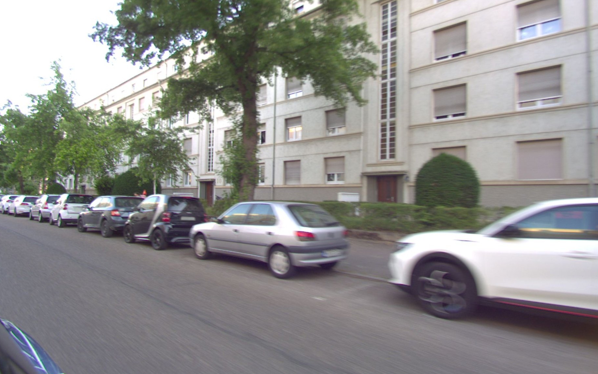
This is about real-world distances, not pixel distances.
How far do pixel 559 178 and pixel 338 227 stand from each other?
40.9 ft

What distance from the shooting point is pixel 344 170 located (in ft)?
66.2

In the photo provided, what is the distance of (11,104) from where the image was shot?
44.9 m

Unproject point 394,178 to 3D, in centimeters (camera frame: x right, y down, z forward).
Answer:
(542, -50, 1870)

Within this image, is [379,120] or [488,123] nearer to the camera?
[488,123]

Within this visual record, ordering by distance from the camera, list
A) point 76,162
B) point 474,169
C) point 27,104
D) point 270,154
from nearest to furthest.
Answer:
point 474,169
point 270,154
point 27,104
point 76,162

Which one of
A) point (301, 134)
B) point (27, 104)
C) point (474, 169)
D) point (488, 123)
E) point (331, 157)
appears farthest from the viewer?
point (27, 104)

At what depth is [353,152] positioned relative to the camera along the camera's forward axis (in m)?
19.8

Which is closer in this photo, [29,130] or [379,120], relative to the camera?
[379,120]

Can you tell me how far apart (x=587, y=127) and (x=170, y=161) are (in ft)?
67.0

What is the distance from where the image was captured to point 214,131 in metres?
29.4

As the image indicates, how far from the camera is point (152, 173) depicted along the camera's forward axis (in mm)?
20827

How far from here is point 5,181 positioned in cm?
5052

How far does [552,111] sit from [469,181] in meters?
6.65

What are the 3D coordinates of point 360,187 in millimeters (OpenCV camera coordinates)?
(3654, 39, 19401)

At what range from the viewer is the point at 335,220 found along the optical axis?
654 centimetres

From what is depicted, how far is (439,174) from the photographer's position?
10.8 m

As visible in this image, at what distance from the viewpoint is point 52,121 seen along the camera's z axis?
87.0ft

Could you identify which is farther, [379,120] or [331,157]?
[331,157]

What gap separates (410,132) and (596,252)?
49.3ft

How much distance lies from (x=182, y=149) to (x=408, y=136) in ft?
42.0

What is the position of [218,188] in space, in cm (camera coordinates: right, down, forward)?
(-699, 15, 2825)

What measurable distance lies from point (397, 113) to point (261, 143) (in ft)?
28.7
